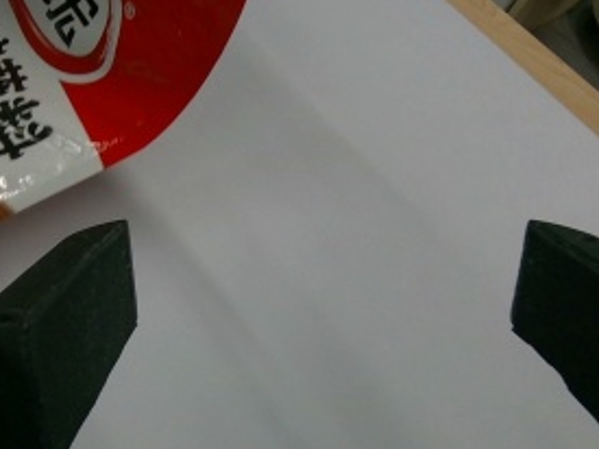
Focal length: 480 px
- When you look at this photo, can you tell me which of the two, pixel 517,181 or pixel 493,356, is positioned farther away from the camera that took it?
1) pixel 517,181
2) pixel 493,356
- 1)
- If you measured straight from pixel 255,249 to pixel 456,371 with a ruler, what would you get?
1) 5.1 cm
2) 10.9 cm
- 2)
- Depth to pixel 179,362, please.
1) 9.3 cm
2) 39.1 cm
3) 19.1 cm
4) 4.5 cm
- 3)
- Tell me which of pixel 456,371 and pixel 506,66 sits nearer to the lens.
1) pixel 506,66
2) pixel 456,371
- 2)
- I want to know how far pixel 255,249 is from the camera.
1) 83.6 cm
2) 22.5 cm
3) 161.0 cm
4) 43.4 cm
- 2)
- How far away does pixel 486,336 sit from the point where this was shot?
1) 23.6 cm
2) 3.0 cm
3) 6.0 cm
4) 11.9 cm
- 1)
